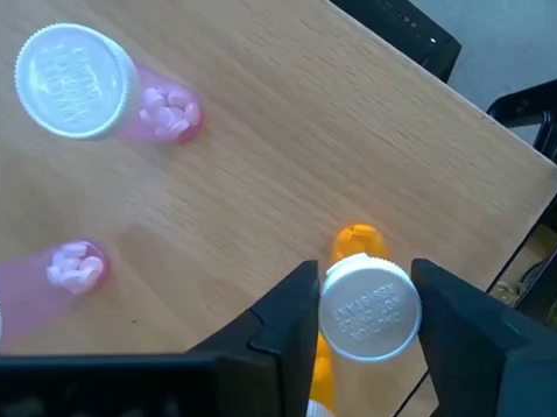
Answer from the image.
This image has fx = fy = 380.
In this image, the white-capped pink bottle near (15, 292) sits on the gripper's left.
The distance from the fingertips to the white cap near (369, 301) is 0.6 in.
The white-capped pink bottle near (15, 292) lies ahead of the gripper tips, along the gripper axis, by 1.5 in.
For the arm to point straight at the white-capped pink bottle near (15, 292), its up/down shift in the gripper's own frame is 1.2 in down.
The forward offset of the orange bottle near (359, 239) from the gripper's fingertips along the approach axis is 1.7 in.
